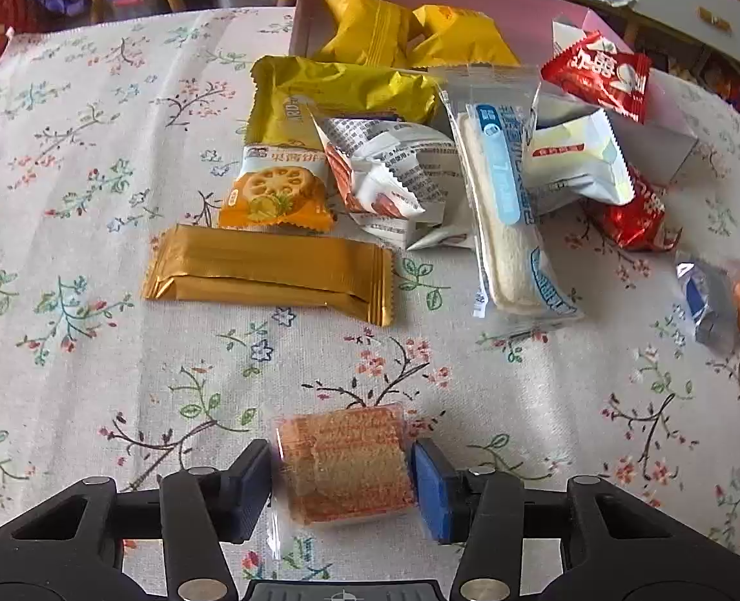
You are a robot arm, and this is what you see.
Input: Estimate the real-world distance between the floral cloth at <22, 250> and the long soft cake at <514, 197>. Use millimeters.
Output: 231 mm
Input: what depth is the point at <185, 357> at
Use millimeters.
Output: 178 mm
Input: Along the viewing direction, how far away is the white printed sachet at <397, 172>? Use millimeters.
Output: 182 mm
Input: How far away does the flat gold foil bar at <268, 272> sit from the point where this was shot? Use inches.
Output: 7.5 in
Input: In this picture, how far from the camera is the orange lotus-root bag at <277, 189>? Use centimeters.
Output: 21.0 cm
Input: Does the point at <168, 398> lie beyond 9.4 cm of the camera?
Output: Yes
